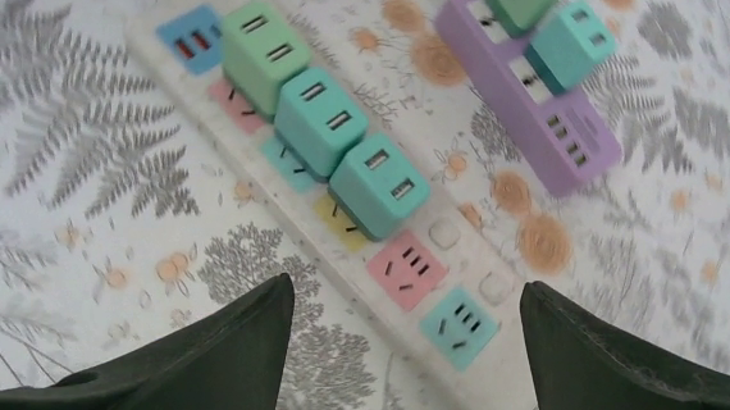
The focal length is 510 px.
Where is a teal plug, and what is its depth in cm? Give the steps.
Location: (377, 183)
Endpoints: (346, 153), (406, 218)
Span in pixels = √((406 − 346)² + (218 − 153)²) = 88 px
Real span ≈ 4.0 cm
Depth = focal length × real span ÷ span in pixels = 510 × 4.0 ÷ 88 = 23.2 cm
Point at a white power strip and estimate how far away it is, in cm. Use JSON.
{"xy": [493, 393], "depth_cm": 26.6}
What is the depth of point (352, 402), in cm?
27.3
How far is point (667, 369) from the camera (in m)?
0.08
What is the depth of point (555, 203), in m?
0.35
